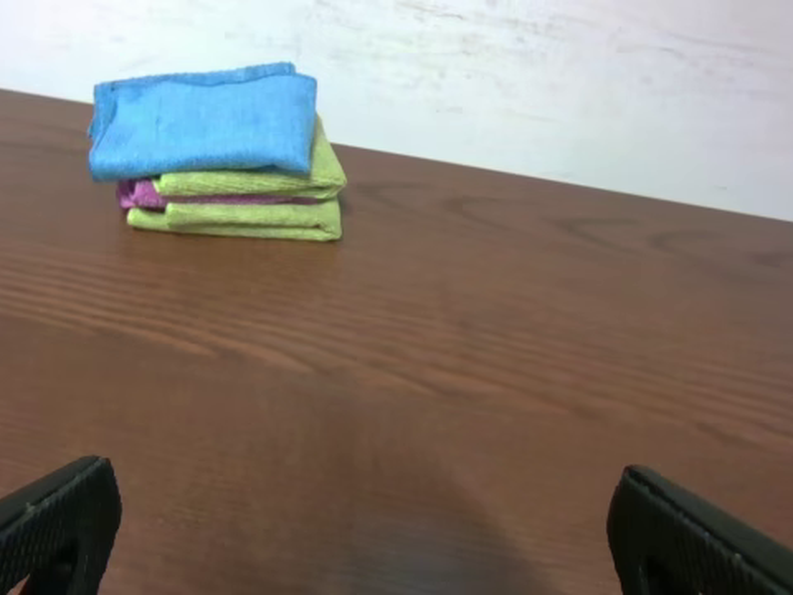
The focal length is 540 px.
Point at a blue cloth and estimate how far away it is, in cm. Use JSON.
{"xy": [230, 118], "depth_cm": 40.9}
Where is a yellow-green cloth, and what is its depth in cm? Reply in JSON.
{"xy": [284, 222], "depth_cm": 43.0}
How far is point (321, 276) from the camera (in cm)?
40.8
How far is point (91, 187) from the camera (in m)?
0.469
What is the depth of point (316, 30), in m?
0.571
